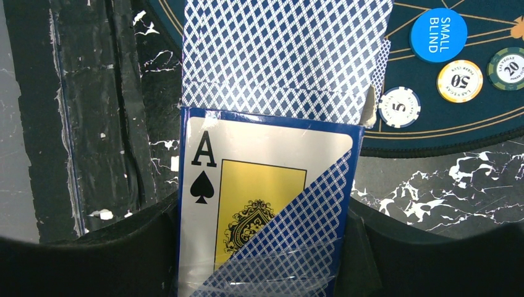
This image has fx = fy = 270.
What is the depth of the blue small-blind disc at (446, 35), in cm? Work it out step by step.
True span ≈ 5.1 cm
Opposite edges: (410, 35), (467, 35)
Span in the image = 467 - 410 = 57 px
Depth = focal length · true span / span in the image = 270 · 5.1 / 57 = 24.2 cm
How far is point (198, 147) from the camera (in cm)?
9.6
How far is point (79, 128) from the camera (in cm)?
30.4
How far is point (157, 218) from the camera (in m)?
0.090
